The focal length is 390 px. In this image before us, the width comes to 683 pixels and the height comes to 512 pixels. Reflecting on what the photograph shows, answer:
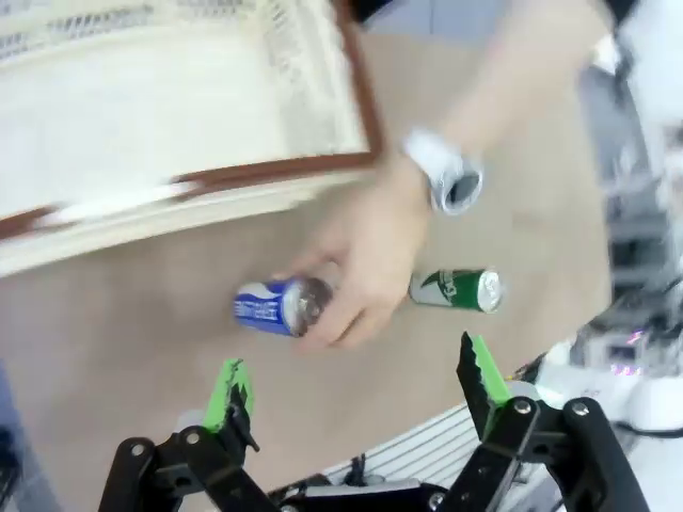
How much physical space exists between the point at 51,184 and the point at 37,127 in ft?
0.240

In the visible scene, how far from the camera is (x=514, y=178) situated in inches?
26.17

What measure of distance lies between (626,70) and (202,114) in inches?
175.78

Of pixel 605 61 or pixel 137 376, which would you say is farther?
pixel 605 61

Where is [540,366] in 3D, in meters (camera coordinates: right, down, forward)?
(0.501, 0.264, 0.868)

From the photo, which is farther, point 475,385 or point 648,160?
point 648,160

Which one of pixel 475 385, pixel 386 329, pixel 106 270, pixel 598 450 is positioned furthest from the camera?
pixel 386 329

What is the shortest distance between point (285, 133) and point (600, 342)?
3011 millimetres

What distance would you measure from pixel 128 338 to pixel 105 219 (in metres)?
0.215

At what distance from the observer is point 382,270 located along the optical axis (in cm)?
30.4

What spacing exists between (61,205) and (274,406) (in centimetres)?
34.9

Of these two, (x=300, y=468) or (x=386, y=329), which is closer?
(x=300, y=468)

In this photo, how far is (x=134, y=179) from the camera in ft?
1.230

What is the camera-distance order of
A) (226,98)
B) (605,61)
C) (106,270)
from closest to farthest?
(106,270) → (226,98) → (605,61)

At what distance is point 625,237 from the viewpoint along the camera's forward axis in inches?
87.38

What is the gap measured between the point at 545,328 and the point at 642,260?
87.58 inches

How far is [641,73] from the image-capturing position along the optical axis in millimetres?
2781

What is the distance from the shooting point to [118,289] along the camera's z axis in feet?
1.222

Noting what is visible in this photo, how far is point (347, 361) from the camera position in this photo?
49.5cm

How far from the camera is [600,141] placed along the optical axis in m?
2.609

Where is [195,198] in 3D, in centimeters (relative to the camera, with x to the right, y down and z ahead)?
(-9.8, -4.2, 24.2)

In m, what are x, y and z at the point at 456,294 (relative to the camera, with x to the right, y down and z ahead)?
(0.139, 0.040, 0.458)

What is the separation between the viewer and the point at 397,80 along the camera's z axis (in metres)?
0.549
